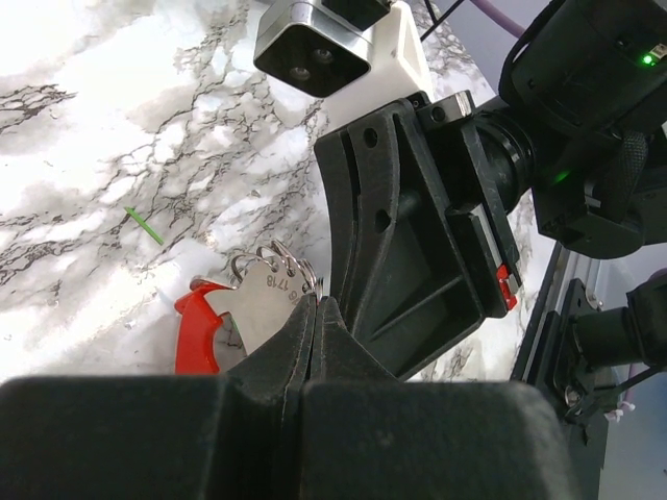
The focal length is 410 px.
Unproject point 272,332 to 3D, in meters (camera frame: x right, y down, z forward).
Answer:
(-0.025, 0.031, 0.163)

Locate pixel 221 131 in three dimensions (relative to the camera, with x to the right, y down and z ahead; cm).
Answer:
(-8.0, -8.6, 28.3)

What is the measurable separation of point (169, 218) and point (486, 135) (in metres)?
0.179

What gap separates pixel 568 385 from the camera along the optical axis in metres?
0.435

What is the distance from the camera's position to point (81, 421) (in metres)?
0.032

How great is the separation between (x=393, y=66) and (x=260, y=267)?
3.86 inches

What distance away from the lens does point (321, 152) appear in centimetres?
18.5

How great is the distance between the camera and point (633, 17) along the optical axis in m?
0.153

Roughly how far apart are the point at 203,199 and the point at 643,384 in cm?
64.9

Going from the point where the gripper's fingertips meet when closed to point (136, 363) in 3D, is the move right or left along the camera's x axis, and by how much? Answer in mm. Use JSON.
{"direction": "left", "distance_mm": 93}

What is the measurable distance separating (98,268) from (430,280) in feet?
0.540

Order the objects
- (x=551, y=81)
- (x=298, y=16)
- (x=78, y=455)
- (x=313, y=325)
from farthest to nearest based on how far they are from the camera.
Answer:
(x=551, y=81), (x=298, y=16), (x=313, y=325), (x=78, y=455)

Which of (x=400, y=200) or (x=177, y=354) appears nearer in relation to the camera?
(x=400, y=200)

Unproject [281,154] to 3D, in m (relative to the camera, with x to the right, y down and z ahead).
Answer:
(-0.041, -0.076, 0.310)

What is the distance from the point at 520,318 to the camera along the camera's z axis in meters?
0.439

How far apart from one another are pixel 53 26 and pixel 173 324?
0.615ft

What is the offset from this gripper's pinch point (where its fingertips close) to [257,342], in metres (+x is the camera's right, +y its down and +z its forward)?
(-0.026, 0.017, 0.019)

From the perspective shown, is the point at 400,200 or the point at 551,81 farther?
the point at 551,81

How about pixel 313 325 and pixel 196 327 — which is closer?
pixel 313 325

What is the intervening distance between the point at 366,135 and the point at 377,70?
0.032 meters

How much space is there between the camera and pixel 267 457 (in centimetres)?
5.6

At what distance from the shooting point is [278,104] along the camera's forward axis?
0.326 metres

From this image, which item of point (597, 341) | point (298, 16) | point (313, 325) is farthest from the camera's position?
point (597, 341)

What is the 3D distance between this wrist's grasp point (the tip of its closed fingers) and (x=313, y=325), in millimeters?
36

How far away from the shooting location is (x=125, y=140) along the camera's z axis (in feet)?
0.780

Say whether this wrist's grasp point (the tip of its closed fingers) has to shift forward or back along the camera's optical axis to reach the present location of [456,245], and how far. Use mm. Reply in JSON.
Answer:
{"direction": "forward", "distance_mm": 21}

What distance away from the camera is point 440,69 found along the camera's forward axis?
53.4 centimetres
